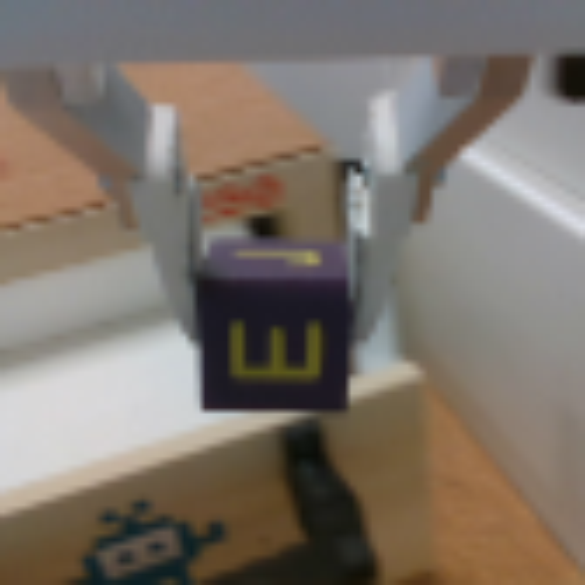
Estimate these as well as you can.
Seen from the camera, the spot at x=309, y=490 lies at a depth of 36.5 centimetres.
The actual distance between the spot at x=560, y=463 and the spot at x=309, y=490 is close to 19.0 centimetres.
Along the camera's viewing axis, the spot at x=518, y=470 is 52.8 centimetres out.
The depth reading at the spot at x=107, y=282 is 55.9 centimetres.
